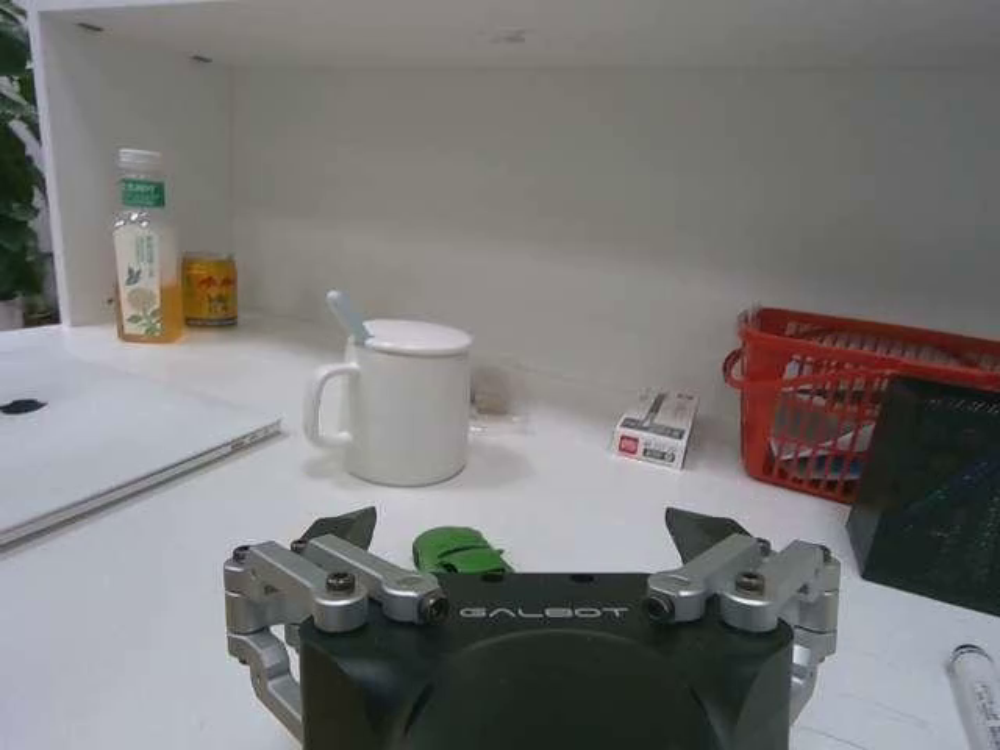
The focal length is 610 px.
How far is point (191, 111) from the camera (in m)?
0.782
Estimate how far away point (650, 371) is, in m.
0.651
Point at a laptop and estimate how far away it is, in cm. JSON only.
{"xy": [91, 433], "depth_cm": 40.9}
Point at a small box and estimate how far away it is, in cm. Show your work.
Location: (653, 428)
Edge pixels: (622, 417), (689, 433)
Apparent size = √((689 − 622)² + (433 − 417)²) = 69 px
Physical size ≈ 5.6 cm
Distance from the camera = focal length × physical size / apparent size = 610 × 5.6 / 69 = 49.5 cm
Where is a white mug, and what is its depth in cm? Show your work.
Location: (403, 421)
Edge pixels: (305, 400), (469, 404)
Apparent size = √((469 − 305)² + (404 − 400)²) = 164 px
Physical size ≈ 10.9 cm
Distance from the camera = focal length × physical size / apparent size = 610 × 10.9 / 164 = 40.5 cm
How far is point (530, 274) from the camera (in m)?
0.689
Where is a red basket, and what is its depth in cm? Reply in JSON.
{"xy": [814, 375], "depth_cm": 41.2}
